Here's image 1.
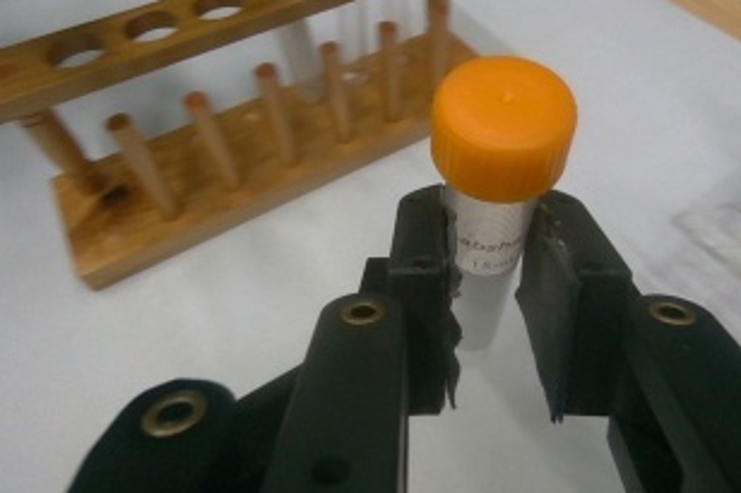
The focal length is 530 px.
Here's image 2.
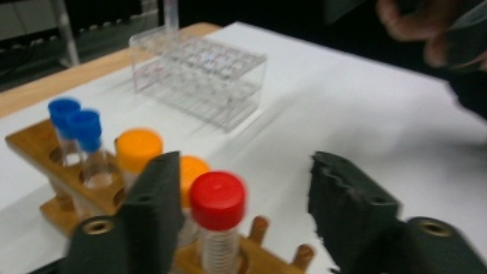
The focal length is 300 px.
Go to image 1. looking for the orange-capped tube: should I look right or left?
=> right
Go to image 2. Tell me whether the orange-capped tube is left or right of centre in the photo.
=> left
